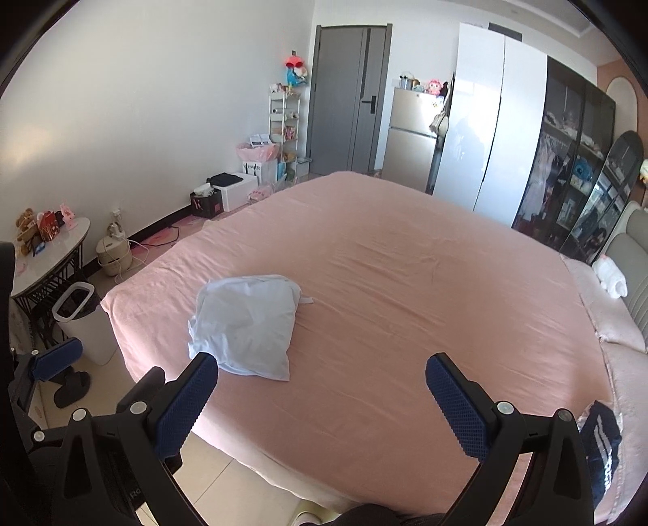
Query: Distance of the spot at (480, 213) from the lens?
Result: I'd say 1.819 m.
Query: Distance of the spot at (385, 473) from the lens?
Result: I'd say 0.316 m.
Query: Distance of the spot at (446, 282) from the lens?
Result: I'd say 0.712 m.
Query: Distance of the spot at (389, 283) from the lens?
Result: I'd say 0.684 m.
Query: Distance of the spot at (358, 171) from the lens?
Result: I'd say 2.725 m.
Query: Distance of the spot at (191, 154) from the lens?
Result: I'd say 1.672 m.
